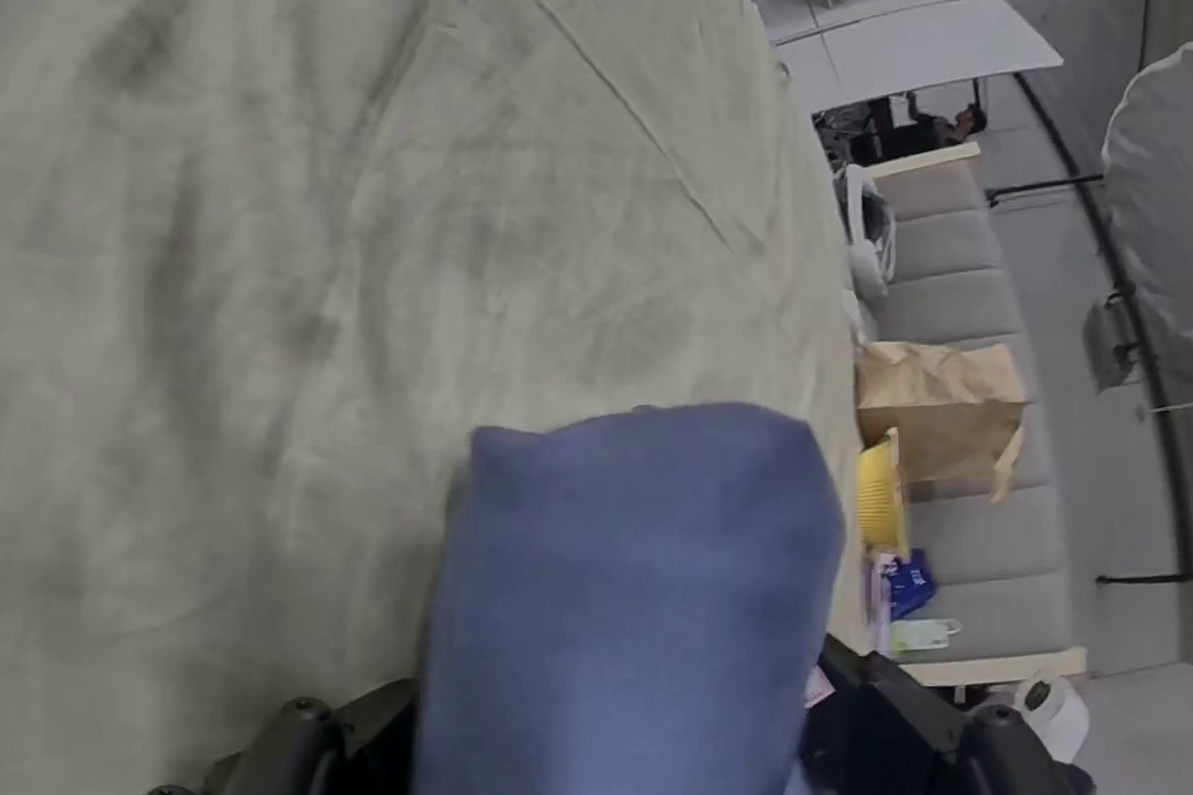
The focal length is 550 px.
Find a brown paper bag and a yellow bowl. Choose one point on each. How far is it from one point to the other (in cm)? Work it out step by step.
Brown paper bag: at (950, 401), depth: about 66.7 cm
Yellow bowl: at (880, 469), depth: about 65.1 cm
Gap across the image: about 14.4 cm
Depth gap = 66.7 - 65.1 = 1.6 cm
Straight-line distance = sqrt(gap across the image^2 + depth gap^2) = sqrt(14.4^2 + 1.6^2) = 14.5 cm
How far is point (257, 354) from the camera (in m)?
0.076
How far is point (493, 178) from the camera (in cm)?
13.5
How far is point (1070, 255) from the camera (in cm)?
542.2
